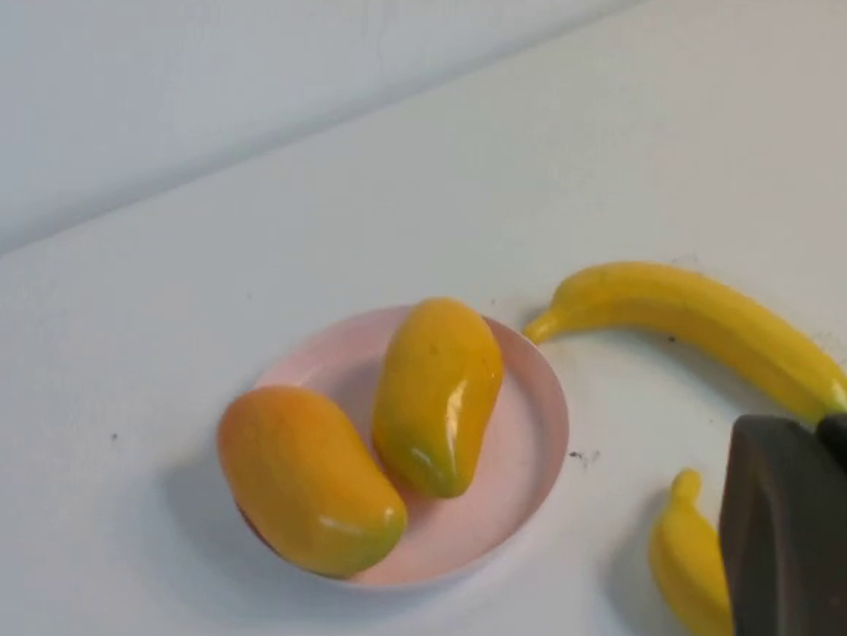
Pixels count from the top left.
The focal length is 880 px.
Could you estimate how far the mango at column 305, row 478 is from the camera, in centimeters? 40.8 centimeters
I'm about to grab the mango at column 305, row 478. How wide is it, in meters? 0.065 meters
